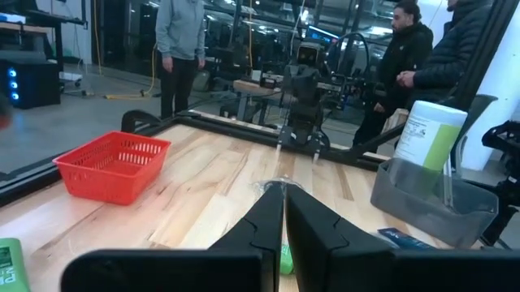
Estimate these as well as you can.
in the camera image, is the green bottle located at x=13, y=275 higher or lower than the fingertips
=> The green bottle located at x=13, y=275 is lower in the camera image.
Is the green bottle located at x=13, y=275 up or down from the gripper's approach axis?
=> For pointing at the green bottle located at x=13, y=275, the required vertical shift in the gripper's own frame is down.
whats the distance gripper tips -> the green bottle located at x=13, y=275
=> About 10.6 inches from the green bottle located at x=13, y=275.
